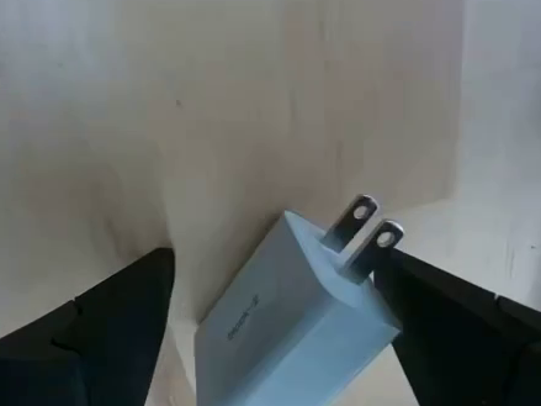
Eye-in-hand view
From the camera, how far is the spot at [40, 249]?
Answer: Around 96mm.
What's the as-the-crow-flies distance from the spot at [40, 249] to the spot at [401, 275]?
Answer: 87mm or so.
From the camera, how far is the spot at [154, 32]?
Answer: The spot at [154, 32] sits about 82mm away.
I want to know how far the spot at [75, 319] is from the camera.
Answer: Approximately 66mm.
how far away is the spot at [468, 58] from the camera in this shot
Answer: I'd say 100mm.
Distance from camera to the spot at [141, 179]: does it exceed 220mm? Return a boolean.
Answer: False
